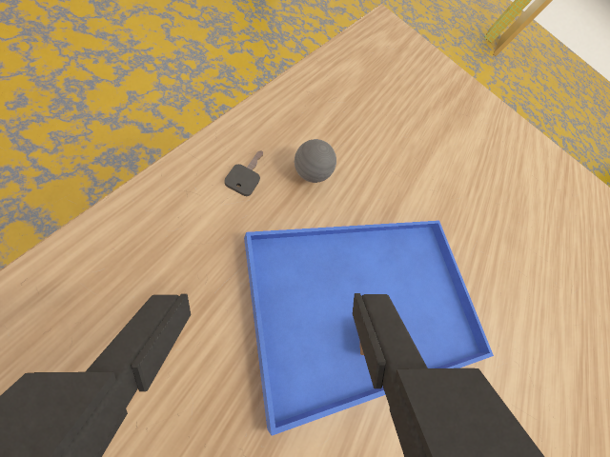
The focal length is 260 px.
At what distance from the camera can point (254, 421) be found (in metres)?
0.170

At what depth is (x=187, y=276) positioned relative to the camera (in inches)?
7.50

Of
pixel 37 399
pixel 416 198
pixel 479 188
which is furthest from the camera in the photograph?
pixel 479 188

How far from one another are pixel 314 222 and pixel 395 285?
0.312 ft

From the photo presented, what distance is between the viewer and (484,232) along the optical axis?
0.318 meters

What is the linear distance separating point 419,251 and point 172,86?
3.741 ft

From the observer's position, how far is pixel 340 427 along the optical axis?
7.28 inches

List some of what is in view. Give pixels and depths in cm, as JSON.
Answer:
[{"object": "ball", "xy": [315, 161], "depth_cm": 22.8}, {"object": "tray", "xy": [321, 318], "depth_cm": 20.8}, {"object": "key", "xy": [244, 177], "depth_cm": 23.4}]

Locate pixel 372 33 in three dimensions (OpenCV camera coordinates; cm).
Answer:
(10.7, -31.0, 41.6)

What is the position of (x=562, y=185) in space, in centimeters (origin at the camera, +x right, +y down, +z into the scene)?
(42.1, -7.1, 42.8)

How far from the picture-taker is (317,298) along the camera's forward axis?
21.3 cm

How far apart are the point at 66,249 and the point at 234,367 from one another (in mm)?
136

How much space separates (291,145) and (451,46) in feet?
8.069

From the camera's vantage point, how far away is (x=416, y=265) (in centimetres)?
26.0

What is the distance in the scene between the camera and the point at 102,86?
36.29 inches

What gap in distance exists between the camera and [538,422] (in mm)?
240

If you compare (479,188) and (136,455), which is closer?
(136,455)

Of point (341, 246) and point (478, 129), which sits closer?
point (341, 246)
